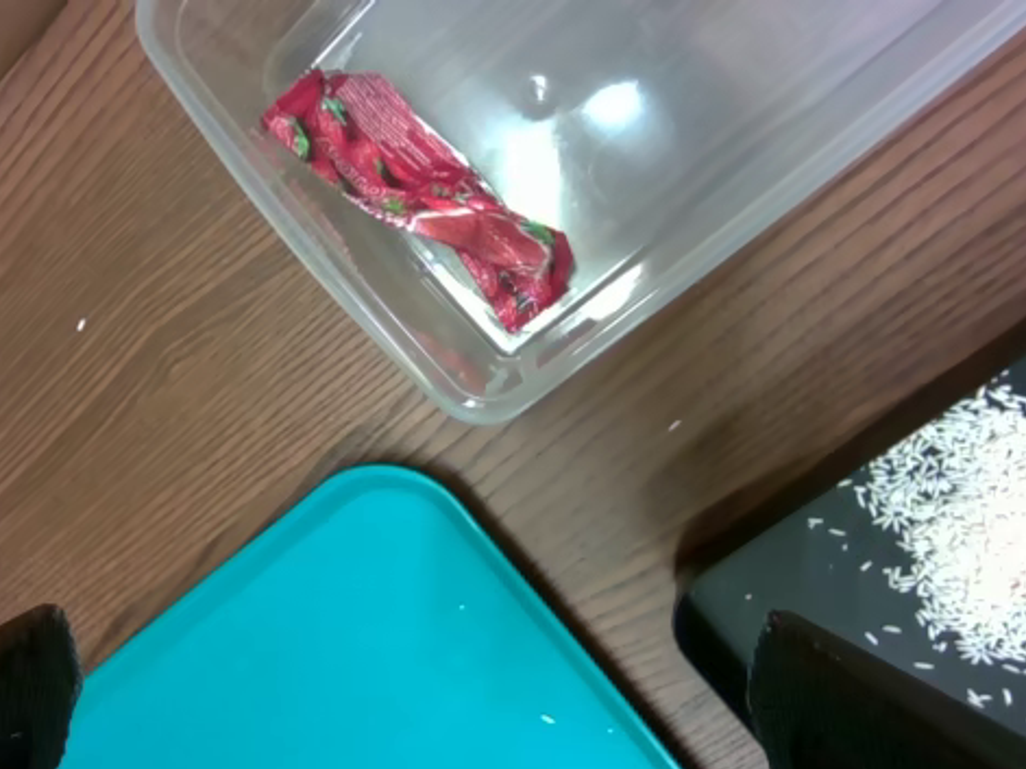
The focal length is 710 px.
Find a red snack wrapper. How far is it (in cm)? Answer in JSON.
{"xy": [340, 118], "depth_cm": 27.3}
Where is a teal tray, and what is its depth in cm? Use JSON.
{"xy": [364, 661], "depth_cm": 35.4}
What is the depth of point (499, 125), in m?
0.30
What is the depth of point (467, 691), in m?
0.34
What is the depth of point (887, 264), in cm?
28.0
